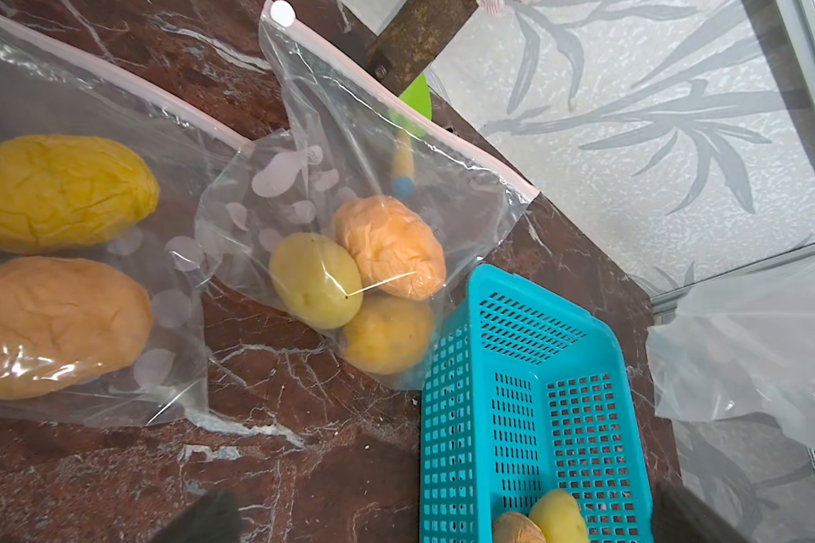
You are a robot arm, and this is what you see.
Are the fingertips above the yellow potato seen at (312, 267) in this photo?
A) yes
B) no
B) no
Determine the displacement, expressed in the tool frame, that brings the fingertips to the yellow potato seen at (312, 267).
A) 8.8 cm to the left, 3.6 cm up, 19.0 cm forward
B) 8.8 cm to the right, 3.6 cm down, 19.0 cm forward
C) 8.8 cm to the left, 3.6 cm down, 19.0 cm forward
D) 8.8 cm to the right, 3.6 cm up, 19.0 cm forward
C) 8.8 cm to the left, 3.6 cm down, 19.0 cm forward
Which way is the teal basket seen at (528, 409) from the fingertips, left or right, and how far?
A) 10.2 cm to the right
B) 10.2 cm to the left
A) 10.2 cm to the right
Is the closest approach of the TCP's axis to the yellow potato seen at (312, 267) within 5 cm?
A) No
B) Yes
A) No
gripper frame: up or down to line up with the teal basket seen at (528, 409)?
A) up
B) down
B) down
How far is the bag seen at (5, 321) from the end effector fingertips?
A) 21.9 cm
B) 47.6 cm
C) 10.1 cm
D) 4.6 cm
A) 21.9 cm
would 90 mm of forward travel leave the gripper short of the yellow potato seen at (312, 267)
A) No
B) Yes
B) Yes
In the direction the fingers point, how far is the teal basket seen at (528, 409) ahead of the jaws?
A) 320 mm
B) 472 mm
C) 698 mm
A) 320 mm
